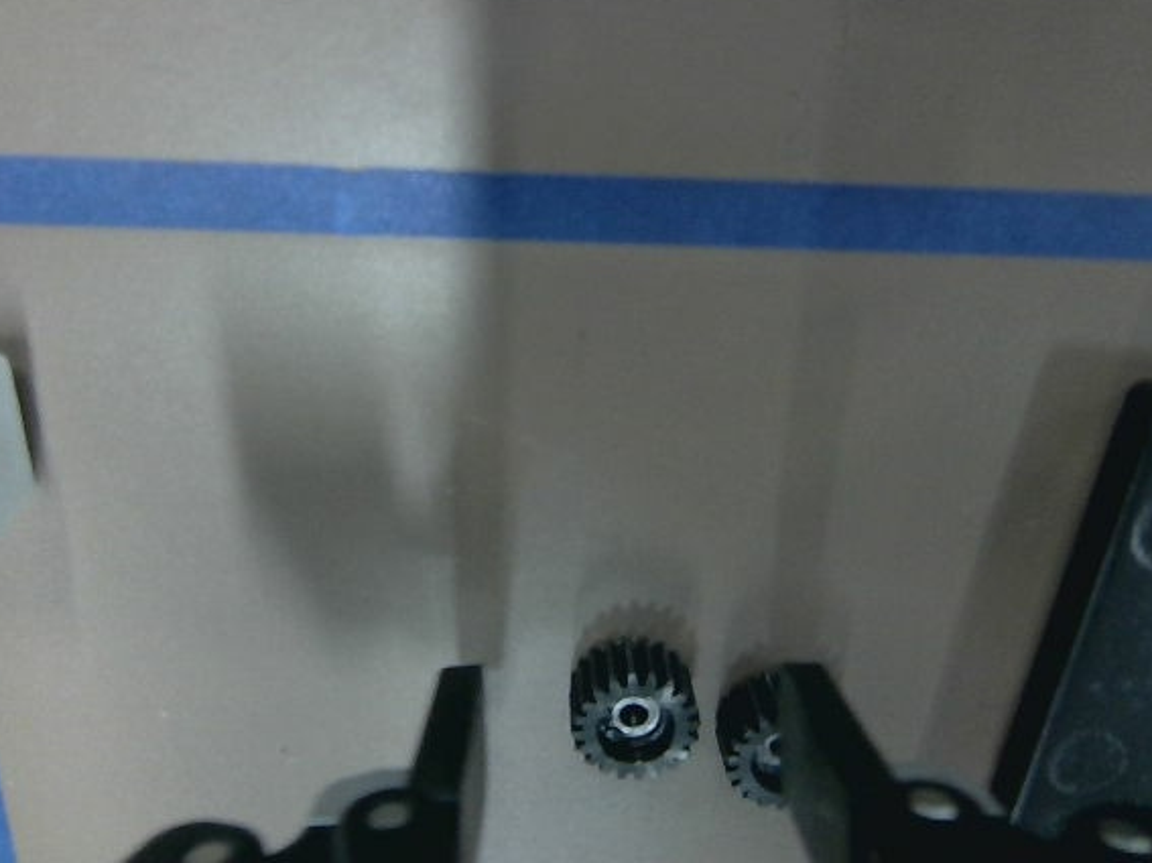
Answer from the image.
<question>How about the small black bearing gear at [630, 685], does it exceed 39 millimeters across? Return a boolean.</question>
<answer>False</answer>
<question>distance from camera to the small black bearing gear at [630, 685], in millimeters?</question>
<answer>About 157 millimeters</answer>
